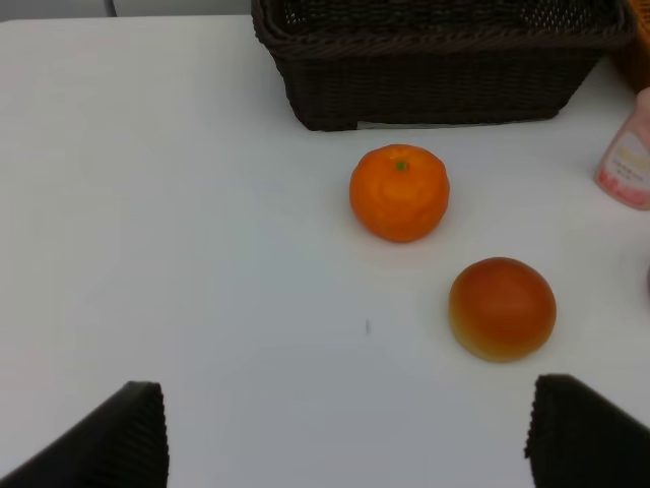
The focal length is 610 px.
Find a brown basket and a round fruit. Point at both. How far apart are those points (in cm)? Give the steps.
Brown basket: at (376, 61), depth ≈ 44.0 cm
Round fruit: at (398, 183), depth ≈ 41.5 cm
Gap in the image plane ≈ 9.0 cm
Depth gap = 44.0 - 41.5 = 2.5 cm
Straight-line distance = sqrt(gap in the image plane^2 + depth gap^2) = sqrt(9.0^2 + 2.5^2) = 9.3 cm
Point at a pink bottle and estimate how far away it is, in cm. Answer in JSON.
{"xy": [624, 172], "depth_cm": 44.0}
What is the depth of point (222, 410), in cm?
35.9
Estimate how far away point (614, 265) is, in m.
0.426
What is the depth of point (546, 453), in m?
0.115
